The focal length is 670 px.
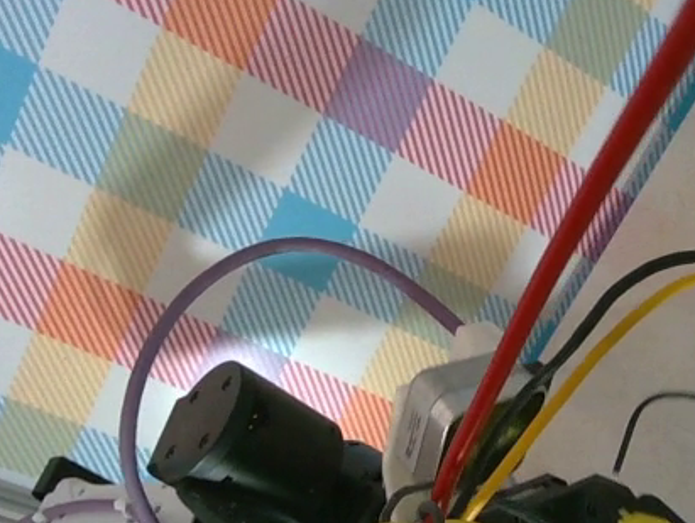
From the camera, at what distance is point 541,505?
241mm

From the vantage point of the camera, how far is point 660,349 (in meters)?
0.549

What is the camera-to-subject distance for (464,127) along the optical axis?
725 millimetres

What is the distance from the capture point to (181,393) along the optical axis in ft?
2.553

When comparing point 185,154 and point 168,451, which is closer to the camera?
point 168,451

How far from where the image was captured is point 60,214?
724 mm

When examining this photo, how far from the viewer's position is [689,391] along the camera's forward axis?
491 mm

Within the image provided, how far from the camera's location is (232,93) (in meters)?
0.705

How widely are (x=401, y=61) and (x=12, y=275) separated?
466mm

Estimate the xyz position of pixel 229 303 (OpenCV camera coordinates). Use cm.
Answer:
(-13.0, 4.8, 75.6)

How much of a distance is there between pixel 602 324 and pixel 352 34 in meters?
0.389

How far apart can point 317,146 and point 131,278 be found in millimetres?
246

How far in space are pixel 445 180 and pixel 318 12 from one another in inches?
8.45

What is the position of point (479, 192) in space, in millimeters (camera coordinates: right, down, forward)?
(149, -77, 743)

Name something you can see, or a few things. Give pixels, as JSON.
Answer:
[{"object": "yellow cable", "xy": [658, 302]}, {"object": "red cable", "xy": [592, 192]}]

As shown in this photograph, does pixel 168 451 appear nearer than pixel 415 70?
Yes

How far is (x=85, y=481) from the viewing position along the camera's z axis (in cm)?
50.3

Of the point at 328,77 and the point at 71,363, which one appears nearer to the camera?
the point at 328,77
